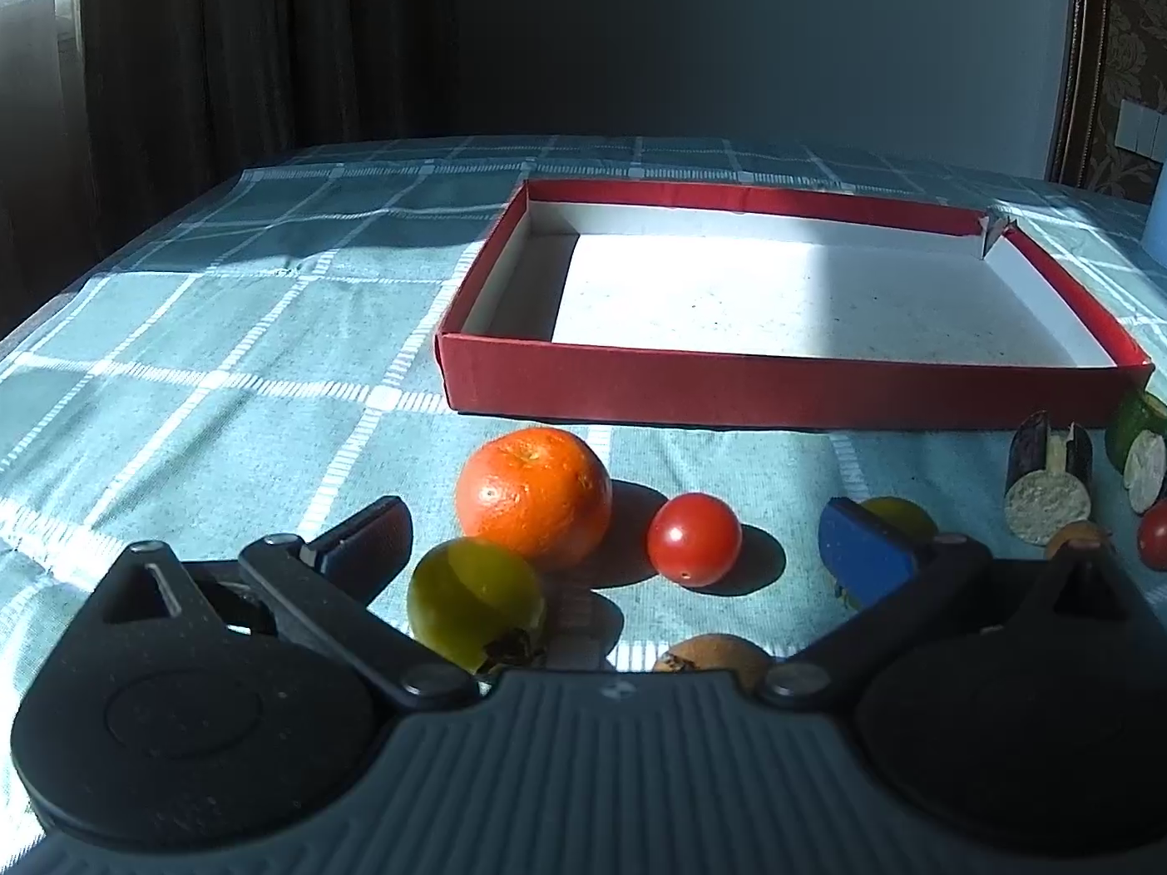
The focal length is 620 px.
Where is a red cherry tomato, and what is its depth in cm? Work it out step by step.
Location: (694, 538)
Edge pixels: (652, 518), (737, 561)
Apparent size = √((737 − 652)² + (561 − 518)²) = 95 px
True size ≈ 2.6 cm
Distance = focal length × true size / apparent size = 620 × 2.6 / 95 = 17.0 cm
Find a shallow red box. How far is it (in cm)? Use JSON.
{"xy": [791, 390], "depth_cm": 21.2}
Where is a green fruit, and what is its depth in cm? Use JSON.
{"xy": [473, 592], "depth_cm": 13.1}
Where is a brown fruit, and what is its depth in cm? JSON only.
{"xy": [712, 654], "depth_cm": 12.0}
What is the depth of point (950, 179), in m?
0.571
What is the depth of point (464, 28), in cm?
117.8
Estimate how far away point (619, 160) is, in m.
0.543
